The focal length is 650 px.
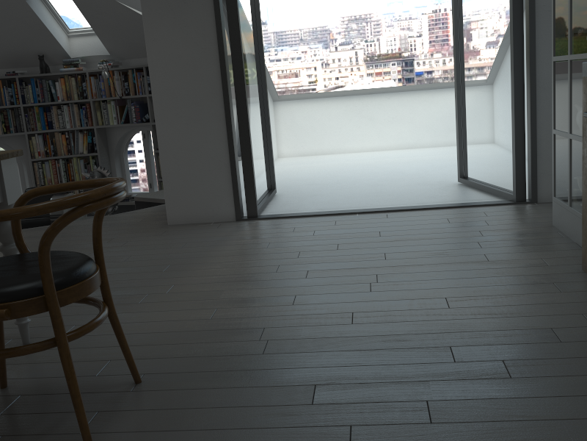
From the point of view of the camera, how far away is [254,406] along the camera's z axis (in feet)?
6.68

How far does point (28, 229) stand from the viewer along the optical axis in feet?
17.1

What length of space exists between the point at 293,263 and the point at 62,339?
73.3 inches

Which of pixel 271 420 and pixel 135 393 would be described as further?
pixel 135 393

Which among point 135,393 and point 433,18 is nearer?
point 135,393

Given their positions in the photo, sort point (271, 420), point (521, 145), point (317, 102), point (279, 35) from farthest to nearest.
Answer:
point (279, 35) > point (317, 102) > point (521, 145) > point (271, 420)

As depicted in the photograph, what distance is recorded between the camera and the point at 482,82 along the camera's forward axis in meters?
21.2

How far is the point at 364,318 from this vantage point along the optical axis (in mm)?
2686

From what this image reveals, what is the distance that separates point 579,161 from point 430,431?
17.5 m

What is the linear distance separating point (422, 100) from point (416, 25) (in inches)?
502

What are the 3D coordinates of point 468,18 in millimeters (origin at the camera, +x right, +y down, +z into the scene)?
(7397, -8545, 27147)

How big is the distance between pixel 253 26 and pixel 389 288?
9.33 metres

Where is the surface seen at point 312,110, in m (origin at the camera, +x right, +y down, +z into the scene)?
(0.25, -1.44, 8.52)

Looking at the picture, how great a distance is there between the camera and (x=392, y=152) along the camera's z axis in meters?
8.26

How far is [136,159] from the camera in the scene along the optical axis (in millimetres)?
28801

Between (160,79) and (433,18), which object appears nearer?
(160,79)

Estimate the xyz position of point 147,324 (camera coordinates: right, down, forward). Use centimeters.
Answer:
(-63, 45, 285)

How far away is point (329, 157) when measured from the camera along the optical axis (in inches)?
326

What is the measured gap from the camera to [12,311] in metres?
1.81

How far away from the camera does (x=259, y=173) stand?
1209 centimetres

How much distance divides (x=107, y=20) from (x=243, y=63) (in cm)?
451

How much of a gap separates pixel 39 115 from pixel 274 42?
13.4m

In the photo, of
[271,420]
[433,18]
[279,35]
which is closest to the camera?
[271,420]
